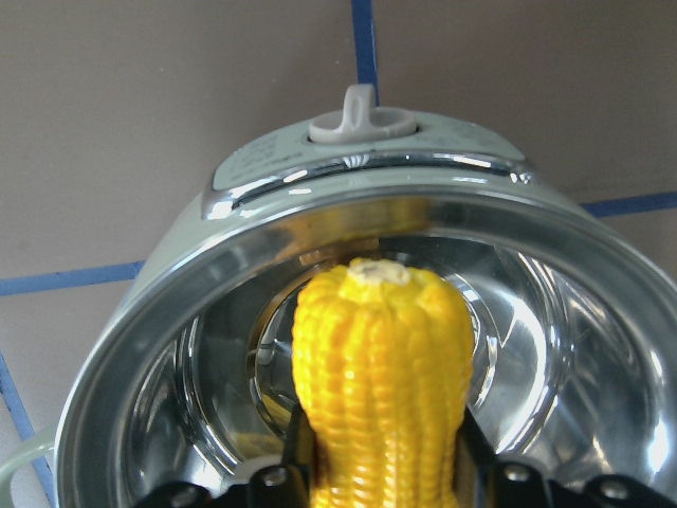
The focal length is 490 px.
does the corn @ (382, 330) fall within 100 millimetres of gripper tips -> yes
